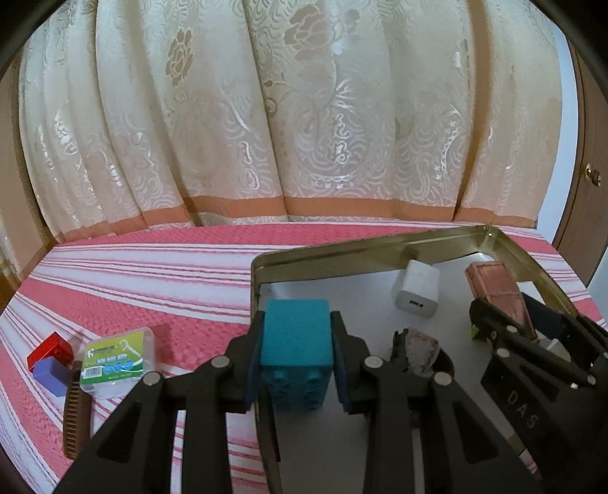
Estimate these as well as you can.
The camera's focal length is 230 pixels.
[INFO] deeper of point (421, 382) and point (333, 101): point (333, 101)
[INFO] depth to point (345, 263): 21 cm
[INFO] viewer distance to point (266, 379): 10 cm
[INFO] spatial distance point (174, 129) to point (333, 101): 23 cm
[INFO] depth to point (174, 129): 27 cm
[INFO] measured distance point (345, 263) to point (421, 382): 15 cm
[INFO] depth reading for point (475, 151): 24 cm
